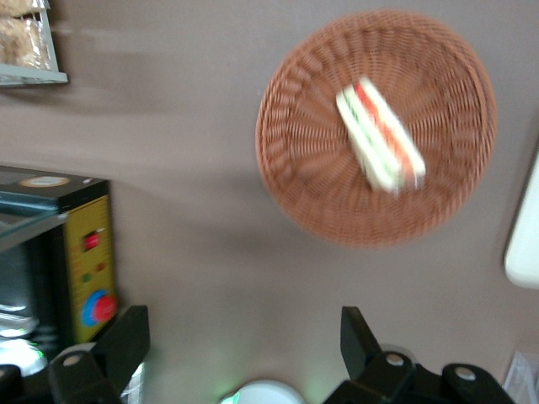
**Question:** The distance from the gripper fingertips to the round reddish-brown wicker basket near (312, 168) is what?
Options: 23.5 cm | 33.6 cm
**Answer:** 33.6 cm

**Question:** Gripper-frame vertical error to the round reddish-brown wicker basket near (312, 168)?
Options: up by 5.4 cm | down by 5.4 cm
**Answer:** up by 5.4 cm

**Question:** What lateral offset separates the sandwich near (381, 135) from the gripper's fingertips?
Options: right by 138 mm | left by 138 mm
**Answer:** right by 138 mm

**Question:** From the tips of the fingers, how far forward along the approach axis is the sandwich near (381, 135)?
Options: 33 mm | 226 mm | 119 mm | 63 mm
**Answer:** 226 mm

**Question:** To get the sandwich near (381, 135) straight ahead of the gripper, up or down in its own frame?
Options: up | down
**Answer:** up

